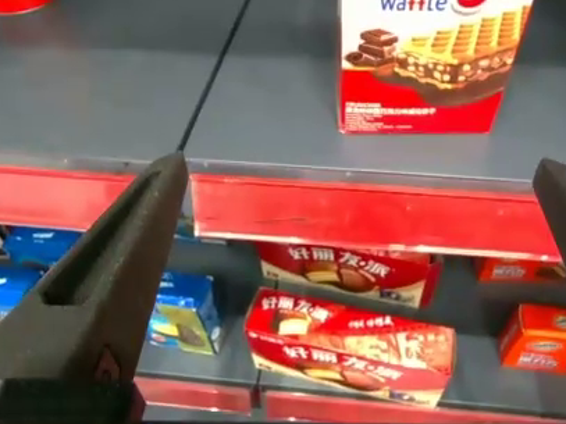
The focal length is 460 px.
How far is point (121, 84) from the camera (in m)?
0.35
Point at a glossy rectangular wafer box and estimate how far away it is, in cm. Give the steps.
Position in the image: (376, 355)
Endpoints: (244, 325), (451, 371)
Span in the image = sqrt((451 - 244)^2 + (371 - 325)^2) = 212 px
Actual span: about 23.9 cm
Distance from the camera = focal length * actual span / span in the image = 460 * 23.9 / 212 = 51.9 cm
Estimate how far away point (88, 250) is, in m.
0.09
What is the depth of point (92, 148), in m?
0.30
